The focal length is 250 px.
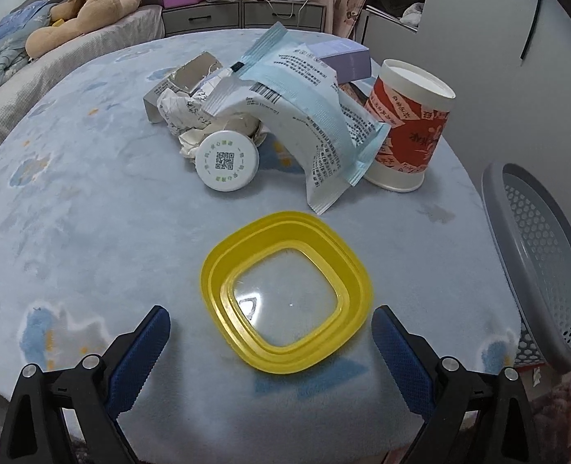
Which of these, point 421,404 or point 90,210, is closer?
point 421,404

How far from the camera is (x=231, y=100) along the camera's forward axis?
127 millimetres

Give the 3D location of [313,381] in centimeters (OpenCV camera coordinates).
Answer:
(1.4, 7.0, 10.3)

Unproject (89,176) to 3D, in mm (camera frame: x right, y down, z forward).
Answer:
(-163, -49, 161)

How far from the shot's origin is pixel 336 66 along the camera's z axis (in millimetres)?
181

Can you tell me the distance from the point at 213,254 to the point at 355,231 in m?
0.084

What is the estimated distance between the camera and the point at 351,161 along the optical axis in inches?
5.70

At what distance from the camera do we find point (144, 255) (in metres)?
0.130

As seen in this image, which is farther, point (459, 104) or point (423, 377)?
point (459, 104)

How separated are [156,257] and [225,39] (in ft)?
1.506

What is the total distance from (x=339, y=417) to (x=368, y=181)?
0.152 metres

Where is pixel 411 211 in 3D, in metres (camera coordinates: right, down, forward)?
(0.090, -0.015, 0.165)

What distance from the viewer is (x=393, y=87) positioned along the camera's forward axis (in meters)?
0.125

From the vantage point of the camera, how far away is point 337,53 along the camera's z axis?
17.2 cm

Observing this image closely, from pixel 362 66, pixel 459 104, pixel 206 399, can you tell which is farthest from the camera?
pixel 459 104

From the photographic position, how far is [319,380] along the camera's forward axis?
0.339ft

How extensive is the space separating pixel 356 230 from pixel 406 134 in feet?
0.232

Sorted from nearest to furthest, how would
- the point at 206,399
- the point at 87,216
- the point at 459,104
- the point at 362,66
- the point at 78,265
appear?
the point at 206,399 < the point at 78,265 < the point at 87,216 < the point at 362,66 < the point at 459,104

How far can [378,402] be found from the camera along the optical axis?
3.84 inches

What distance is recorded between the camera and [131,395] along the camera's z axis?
6.2 centimetres

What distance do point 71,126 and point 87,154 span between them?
103 mm

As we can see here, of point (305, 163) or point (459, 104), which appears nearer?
point (305, 163)
